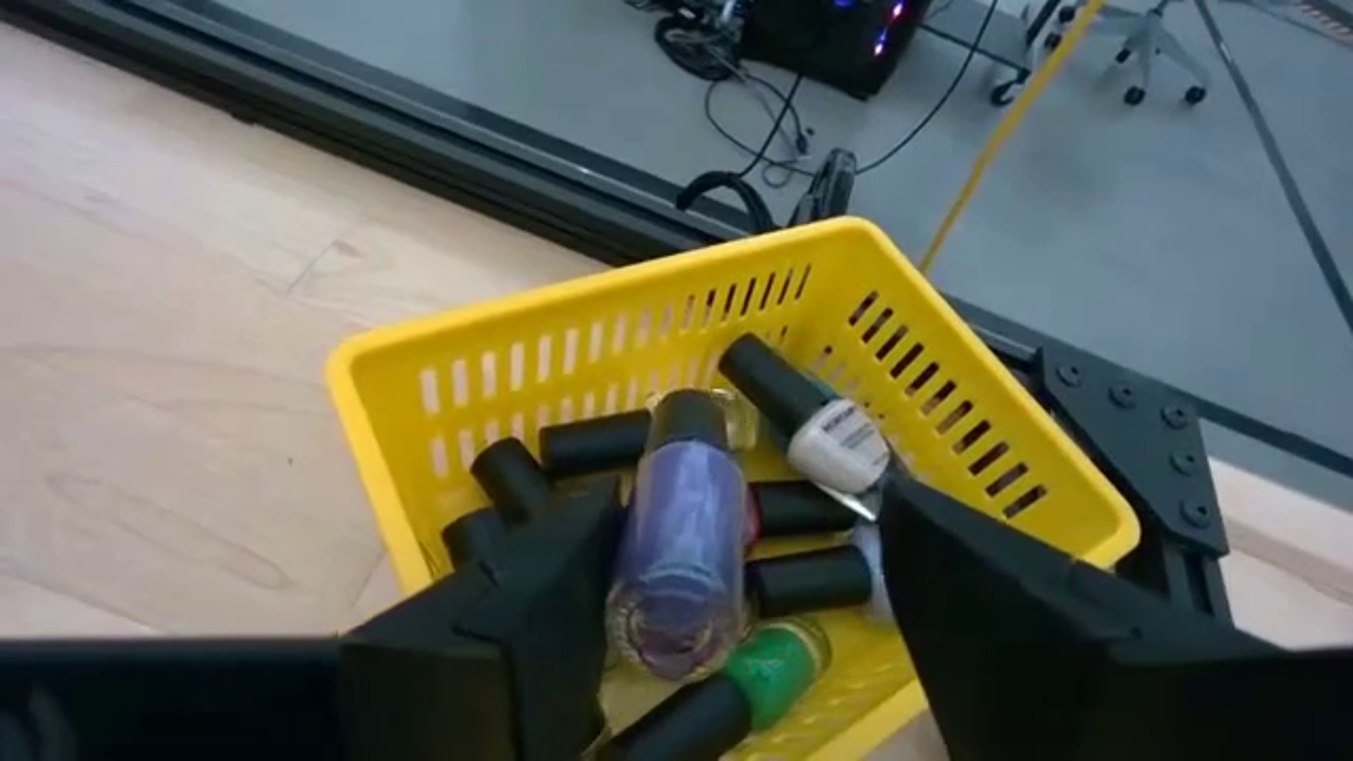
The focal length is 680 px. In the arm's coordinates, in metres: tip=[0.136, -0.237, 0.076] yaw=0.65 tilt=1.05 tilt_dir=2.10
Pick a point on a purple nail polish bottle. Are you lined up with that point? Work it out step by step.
Purple nail polish bottle: at (673, 605)
Where the gripper would land if lowered vertically: (745, 501)
Gap right in the image ≈ -0.014 m
Gap up in the image ≈ -0.021 m
Image right, in the arm's axes = (cos(yaw), sin(yaw)) = (cos(0.65), sin(0.65)) = (0.796, 0.605)
Image up, in the arm's axes = (-sin(yaw), cos(yaw)) = (-0.605, 0.796)
Move = gap right * image right + gap up * image up = -0.014 * (0.796, 0.605) + (-0.021) * (-0.605, 0.796) = (0.002, -0.025) m
Goal = tip + move = (0.136, -0.237) + (0.002, -0.025) = (0.138, -0.262) m
Distance to move = sqrt(0.002^2 + (-0.025)^2) = 0.025 m
Lined up (within 0.02 m)? 0.025 >= 0.02, so no
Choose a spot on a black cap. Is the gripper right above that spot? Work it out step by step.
Black cap: at (772, 383)
Where the gripper would land if lowered vertically: (745, 501)
Gap right in the image ≈ 0.026 m
Gap up in the image ≈ 0.068 m
Image right, in the arm's axes = (cos(yaw), sin(yaw)) = (cos(0.65), sin(0.65)) = (0.796, 0.605)
Image up, in the arm's axes = (-sin(yaw), cos(yaw)) = (-0.605, 0.796)
Move = gap right * image right + gap up * image up = 0.026 * (0.796, 0.605) + 0.068 * (-0.605, 0.796) = (-0.020, 0.070) m
Goal = tip + move = (0.136, -0.237) + (-0.020, 0.070) = (0.116, -0.167) m
Distance to move = sqrt((-0.020)^2 + 0.070^2) = 0.073 m
Lined up (within 0.02 m)? 0.073 >= 0.02, so no
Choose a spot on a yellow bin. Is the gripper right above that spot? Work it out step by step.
Yellow bin: at (449, 381)
Where the gripper would land if lowered vertically: (745, 501)
Gap right in the image ≈ -0.057 m
Gap up in the image ≈ 0.044 m
Image right, in the arm's axes = (cos(yaw), sin(yaw)) = (cos(0.65), sin(0.65)) = (0.796, 0.605)
Image up, in the arm's axes = (-sin(yaw), cos(yaw)) = (-0.605, 0.796)
Move = gap right * image right + gap up * image up = -0.057 * (0.796, 0.605) + 0.044 * (-0.605, 0.796) = (-0.072, 0.001) m
Goal = tip + move = (0.136, -0.237) + (-0.072, 0.001) = (0.064, -0.236) m
Distance to move = sqrt((-0.072)^2 + 0.001^2) = 0.072 m
Lined up (within 0.02 m)? 0.072 >= 0.02, so no
